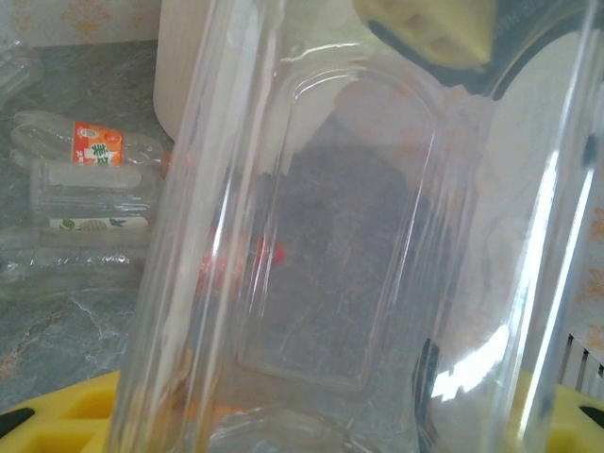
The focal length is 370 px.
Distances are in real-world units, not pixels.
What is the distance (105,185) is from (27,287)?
0.10m

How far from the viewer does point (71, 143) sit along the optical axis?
333 millimetres

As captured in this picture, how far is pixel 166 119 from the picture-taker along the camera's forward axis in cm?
44.6

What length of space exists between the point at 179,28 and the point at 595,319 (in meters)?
0.68

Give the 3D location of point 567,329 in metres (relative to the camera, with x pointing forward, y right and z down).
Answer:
(0.571, 0.420, 0.159)

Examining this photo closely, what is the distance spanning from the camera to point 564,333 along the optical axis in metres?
0.56

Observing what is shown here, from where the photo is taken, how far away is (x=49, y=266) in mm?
316

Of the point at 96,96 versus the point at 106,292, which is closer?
the point at 106,292

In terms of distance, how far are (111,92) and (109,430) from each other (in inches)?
19.39

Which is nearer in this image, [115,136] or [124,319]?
[124,319]

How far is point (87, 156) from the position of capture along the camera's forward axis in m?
0.34

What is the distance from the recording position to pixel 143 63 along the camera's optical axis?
518mm

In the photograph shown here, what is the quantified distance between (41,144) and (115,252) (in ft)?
0.37

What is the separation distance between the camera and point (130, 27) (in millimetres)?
521

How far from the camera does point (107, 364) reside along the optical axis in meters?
0.29

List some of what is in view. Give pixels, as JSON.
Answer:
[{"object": "clear bottle", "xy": [340, 245]}]

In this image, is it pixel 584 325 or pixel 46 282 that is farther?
pixel 584 325

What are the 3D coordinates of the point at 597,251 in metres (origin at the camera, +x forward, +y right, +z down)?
(0.518, 0.423, 0.034)
